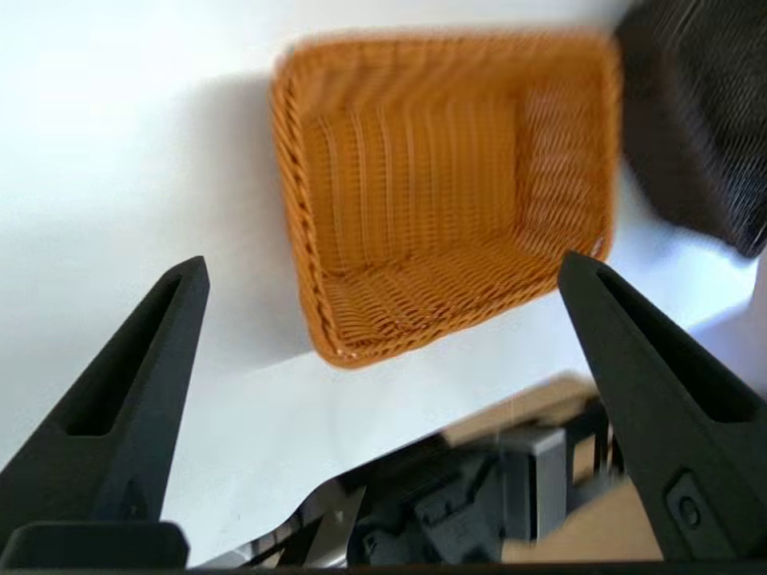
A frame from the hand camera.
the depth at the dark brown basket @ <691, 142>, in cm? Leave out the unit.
48.2
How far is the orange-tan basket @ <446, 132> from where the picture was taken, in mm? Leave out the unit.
434
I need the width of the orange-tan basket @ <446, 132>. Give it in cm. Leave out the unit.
19.5
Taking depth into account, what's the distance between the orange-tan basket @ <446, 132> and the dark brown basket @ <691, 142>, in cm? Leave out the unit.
24.6
